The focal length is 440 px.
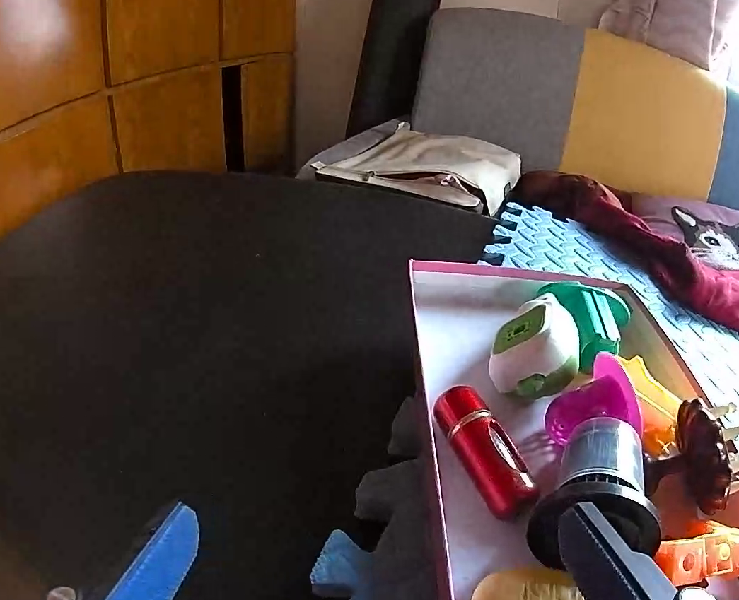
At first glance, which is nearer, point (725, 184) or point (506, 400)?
point (506, 400)

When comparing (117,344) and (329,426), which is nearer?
(329,426)

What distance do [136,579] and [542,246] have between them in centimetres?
43.7

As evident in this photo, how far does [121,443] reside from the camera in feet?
0.700

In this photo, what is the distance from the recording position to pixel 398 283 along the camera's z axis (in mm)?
357

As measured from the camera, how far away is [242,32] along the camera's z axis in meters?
1.019

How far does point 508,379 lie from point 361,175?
0.505m

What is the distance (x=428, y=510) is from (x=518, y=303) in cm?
18.5

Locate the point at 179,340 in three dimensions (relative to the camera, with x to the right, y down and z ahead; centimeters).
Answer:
(-13.6, 2.5, 29.2)

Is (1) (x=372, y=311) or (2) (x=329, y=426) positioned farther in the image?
(1) (x=372, y=311)

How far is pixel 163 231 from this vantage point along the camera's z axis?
17.75 inches

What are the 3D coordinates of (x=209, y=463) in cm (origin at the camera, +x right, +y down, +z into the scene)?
(-8.5, 8.3, 20.6)

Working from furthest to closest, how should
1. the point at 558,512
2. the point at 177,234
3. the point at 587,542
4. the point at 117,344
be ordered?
the point at 177,234 → the point at 117,344 → the point at 558,512 → the point at 587,542

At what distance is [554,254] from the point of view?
412mm

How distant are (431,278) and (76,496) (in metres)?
0.271

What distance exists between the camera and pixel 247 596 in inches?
5.76

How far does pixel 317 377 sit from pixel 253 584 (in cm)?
13.3

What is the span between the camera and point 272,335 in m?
0.296

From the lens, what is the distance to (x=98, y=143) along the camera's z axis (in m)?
0.726

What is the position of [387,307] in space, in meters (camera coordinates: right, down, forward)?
(0.014, 0.006, 0.327)

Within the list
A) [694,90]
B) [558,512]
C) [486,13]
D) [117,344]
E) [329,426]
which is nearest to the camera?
[558,512]

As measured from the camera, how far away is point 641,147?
82.2 cm

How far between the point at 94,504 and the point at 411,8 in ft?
4.032
